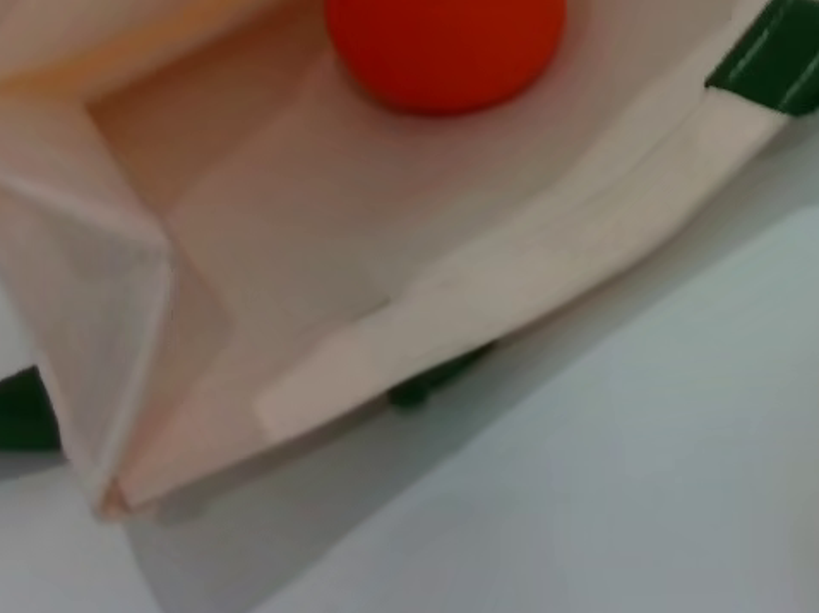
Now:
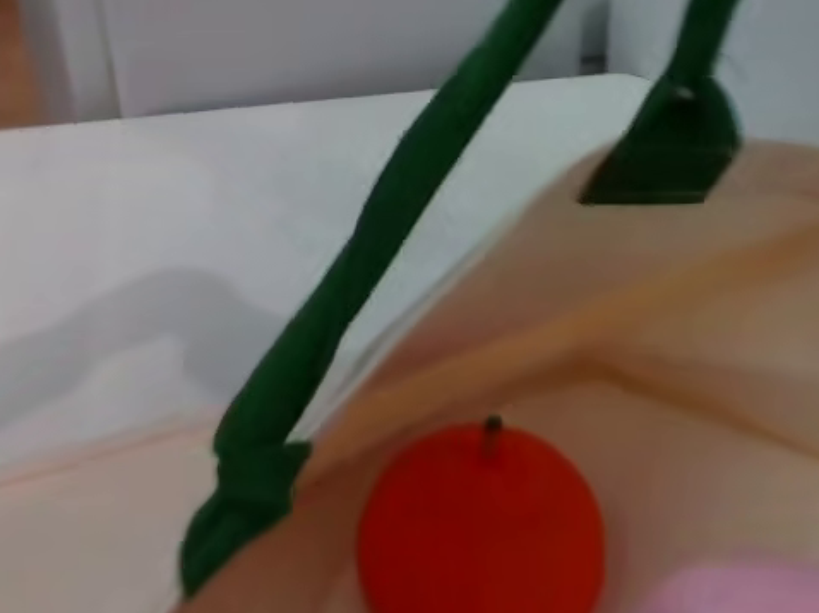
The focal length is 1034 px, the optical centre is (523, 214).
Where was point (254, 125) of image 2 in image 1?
out of view
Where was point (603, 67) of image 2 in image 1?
out of view
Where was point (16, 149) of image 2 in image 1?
out of view
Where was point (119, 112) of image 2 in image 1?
out of view
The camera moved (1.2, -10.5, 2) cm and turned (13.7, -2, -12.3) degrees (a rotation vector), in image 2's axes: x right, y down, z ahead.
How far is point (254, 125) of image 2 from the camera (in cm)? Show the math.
In image 1: out of view, so can't triangulate
Depth ≈ 74.8 cm
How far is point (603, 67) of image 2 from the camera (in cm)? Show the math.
In image 1: out of view, so can't triangulate
Depth ≈ 89.9 cm
